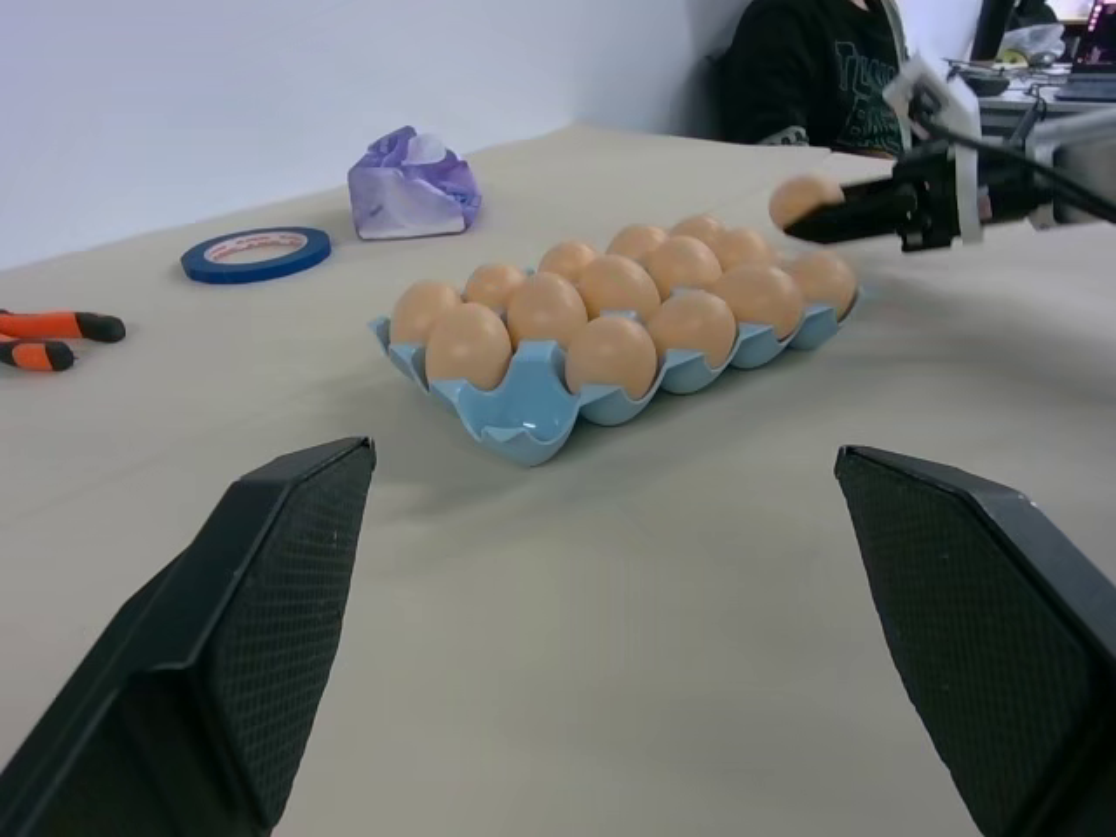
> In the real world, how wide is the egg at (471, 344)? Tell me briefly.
roughly 3.7 centimeters
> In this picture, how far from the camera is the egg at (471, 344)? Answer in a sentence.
It's about 30.6 centimeters away.
